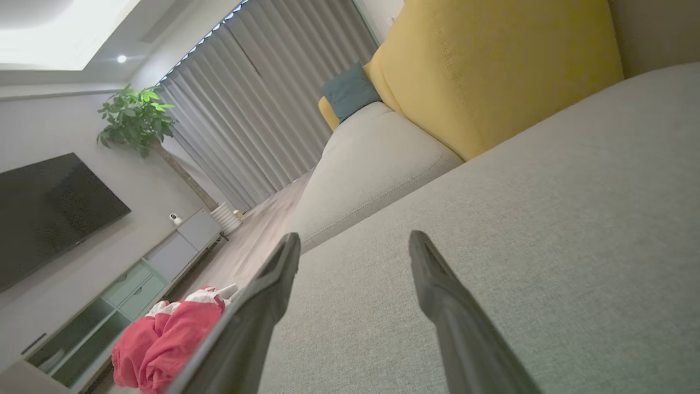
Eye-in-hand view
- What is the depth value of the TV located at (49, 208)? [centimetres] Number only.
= 206.9
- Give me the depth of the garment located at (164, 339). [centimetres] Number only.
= 41.0
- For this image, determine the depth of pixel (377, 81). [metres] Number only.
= 2.039
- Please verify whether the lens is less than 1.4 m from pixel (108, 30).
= no
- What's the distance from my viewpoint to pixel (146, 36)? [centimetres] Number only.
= 312.4
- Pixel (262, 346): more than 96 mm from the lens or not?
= no
